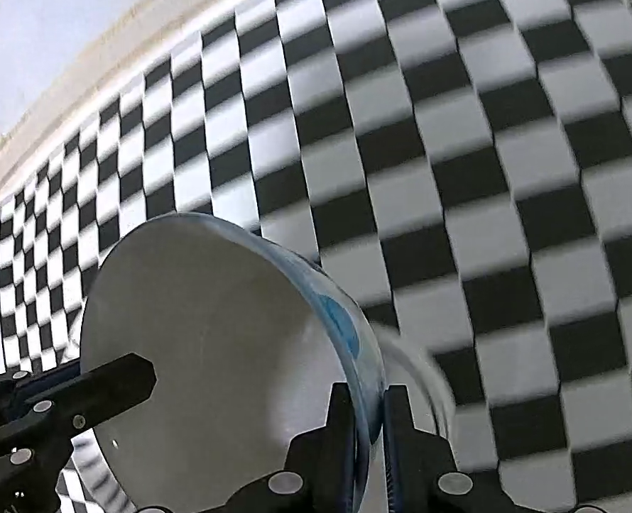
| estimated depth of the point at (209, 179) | 36.1 cm |
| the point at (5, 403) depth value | 12.8 cm |
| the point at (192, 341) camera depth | 14.1 cm |
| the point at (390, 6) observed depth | 29.7 cm |
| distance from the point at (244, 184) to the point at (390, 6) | 17.9 cm |
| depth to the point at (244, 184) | 34.1 cm |
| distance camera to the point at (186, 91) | 39.2 cm |
